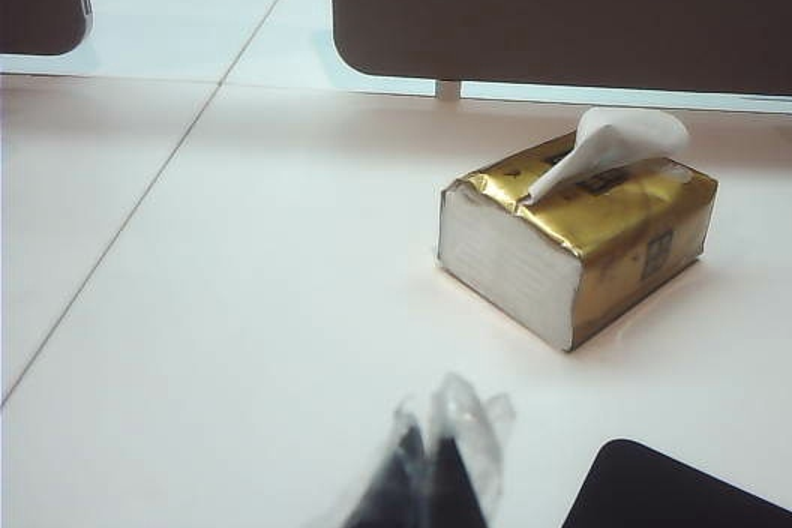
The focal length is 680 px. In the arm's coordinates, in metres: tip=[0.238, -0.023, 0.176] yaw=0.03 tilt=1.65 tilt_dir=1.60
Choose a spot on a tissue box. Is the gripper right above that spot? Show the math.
Tissue box: pixel (564, 261)
Going straight down, the gripper lands: below the picture
Gap right in the picture ~ 0.047 m
Gap up in the picture ~ 0.210 m
Picture right, in the arm's axes = (cos(yaw), sin(yaw)) = (cos(0.03), sin(0.03)) = (1.000, 0.030)
Picture up, in the arm's axes = (-sin(yaw), cos(yaw)) = (-0.030, 1.000)
Move = gap right * picture right + gap up * picture up = 0.047 * (1.000, 0.030) + 0.210 * (-0.030, 1.000) = (0.041, 0.211) m
New position = tip + move = (0.238, -0.023) + (0.041, 0.211) = (0.279, 0.188) m
Length of the move = sqrt(0.041**2 + 0.211**2) = 0.215 m
Lined up (within 0.02 m)? 0.215 >= 0.02, so no
